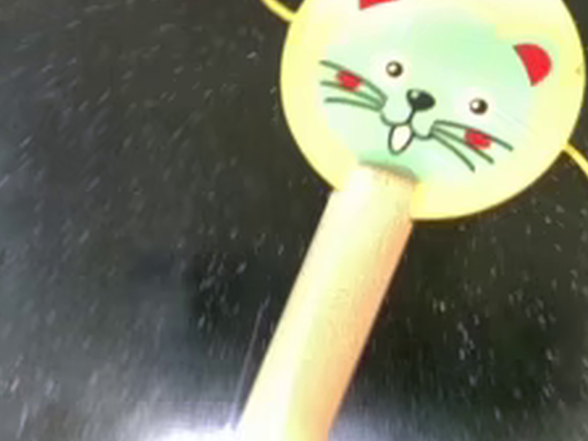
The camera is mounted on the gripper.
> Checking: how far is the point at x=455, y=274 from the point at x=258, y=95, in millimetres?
They're about 48mm apart.
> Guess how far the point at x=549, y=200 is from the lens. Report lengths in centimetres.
The camera is 16.0cm from the point at x=549, y=200.
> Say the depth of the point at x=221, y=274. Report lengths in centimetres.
That's 16.6cm.
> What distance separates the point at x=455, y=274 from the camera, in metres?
The depth is 0.163m.
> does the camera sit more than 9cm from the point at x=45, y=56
yes
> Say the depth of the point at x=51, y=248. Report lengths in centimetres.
It's about 16.9cm away.
